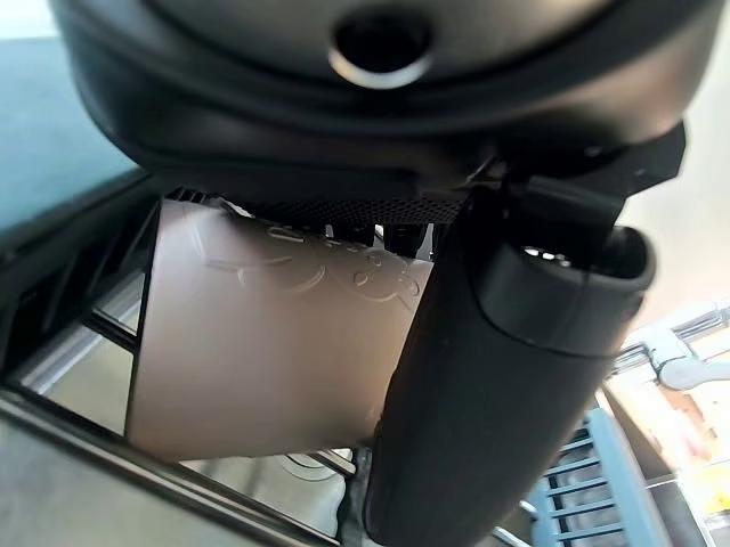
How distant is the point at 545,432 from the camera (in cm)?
6.1

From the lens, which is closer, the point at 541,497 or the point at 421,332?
the point at 421,332

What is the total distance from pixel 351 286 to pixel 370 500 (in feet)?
0.170

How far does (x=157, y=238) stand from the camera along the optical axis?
3.18 inches

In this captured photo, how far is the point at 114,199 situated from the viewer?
0.277 feet

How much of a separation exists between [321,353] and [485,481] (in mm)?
46

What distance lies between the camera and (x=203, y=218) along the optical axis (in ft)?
0.278

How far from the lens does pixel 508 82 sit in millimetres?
44

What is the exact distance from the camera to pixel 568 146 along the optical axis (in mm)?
50

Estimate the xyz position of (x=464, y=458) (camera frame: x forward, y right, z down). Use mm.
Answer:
(65, 16, 32)

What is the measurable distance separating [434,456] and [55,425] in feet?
0.290

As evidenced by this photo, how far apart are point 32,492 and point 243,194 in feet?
0.270

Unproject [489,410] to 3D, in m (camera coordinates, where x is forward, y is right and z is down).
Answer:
(0.060, 0.019, 0.021)

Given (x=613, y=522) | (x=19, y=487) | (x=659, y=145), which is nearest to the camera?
(x=659, y=145)

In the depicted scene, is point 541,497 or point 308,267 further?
point 541,497

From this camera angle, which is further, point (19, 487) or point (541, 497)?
point (541, 497)

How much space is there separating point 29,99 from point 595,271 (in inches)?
4.86

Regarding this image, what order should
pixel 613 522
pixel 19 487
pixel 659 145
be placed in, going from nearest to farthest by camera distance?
1. pixel 659 145
2. pixel 19 487
3. pixel 613 522

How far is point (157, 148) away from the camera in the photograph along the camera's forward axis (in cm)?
5.4

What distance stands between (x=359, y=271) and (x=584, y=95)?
0.209ft

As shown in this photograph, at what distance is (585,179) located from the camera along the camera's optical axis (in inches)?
2.02

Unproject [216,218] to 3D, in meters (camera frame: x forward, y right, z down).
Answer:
(0.085, -0.040, -0.017)

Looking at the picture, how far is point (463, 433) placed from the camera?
6.3cm
